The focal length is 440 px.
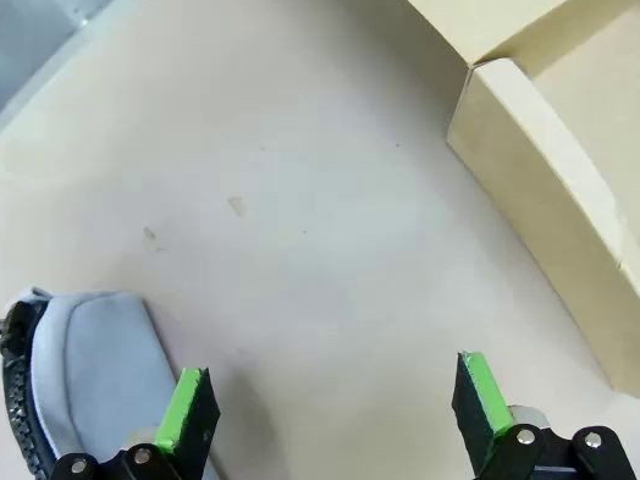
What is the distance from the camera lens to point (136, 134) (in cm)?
27.7

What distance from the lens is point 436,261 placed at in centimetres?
24.1

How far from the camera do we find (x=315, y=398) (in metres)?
0.240

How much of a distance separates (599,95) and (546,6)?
0.363 ft

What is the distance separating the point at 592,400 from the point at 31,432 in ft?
0.987

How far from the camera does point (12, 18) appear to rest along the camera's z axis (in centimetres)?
130.5

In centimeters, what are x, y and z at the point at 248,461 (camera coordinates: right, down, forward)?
(-4.1, 13.2, 24.0)

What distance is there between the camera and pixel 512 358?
0.747ft

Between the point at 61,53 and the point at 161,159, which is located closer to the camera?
the point at 161,159

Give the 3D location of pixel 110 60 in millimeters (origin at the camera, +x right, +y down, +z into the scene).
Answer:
(-157, -136, 290)

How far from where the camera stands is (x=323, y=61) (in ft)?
0.870

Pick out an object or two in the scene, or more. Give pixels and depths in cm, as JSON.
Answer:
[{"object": "box wall", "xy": [555, 219], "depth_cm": 17.8}, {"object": "pouch", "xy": [92, 370], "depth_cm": 20.1}]

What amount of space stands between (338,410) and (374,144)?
0.505 feet

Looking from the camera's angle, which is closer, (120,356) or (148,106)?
(120,356)

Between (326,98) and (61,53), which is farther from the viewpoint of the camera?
(61,53)

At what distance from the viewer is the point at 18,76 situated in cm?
131.8

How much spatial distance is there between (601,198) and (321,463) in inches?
7.87

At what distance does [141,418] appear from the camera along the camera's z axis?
0.710ft
